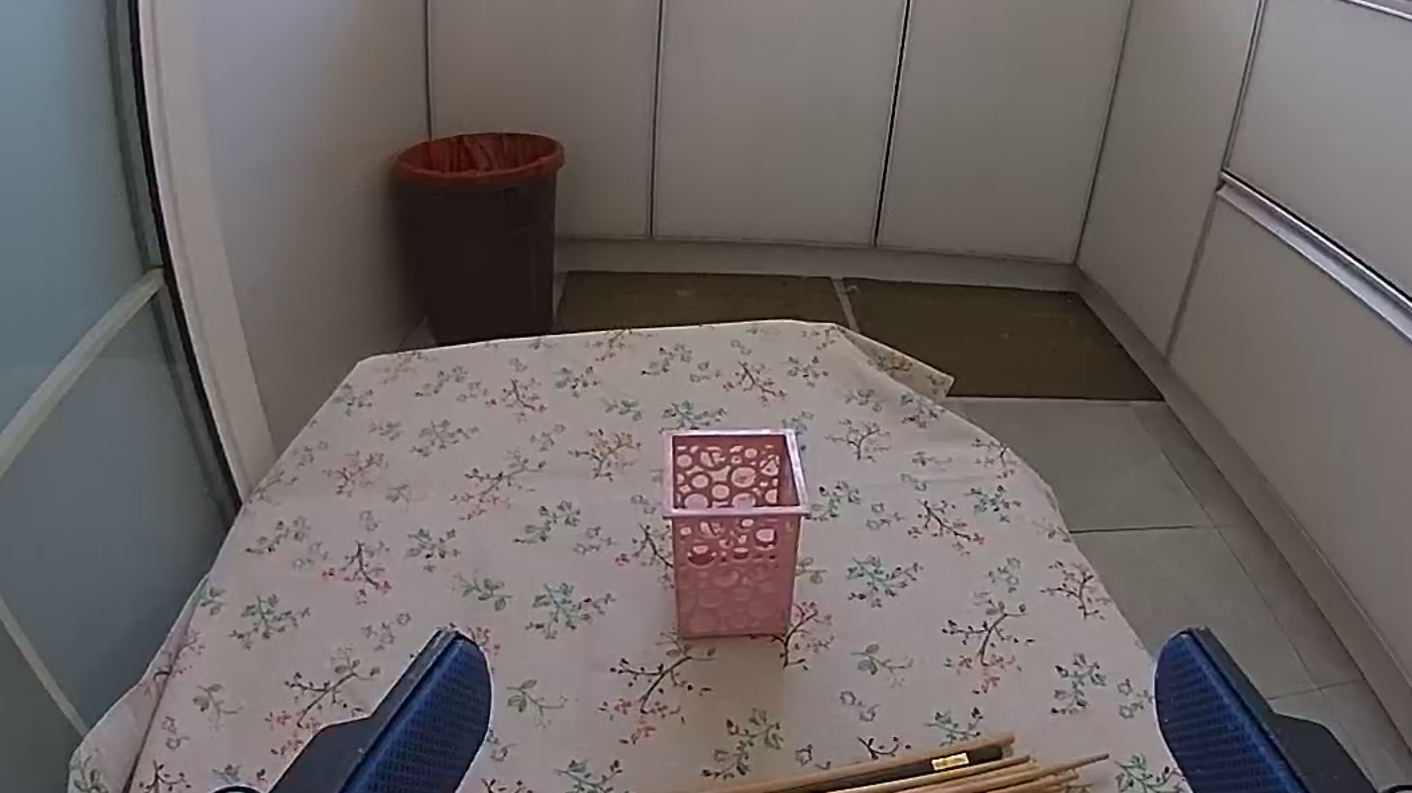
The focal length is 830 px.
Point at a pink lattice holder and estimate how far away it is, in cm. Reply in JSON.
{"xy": [727, 573], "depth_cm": 44.8}
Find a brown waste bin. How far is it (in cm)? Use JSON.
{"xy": [474, 199], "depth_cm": 104.2}
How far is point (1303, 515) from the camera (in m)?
0.90
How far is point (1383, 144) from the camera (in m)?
0.73
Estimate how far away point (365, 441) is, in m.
0.58
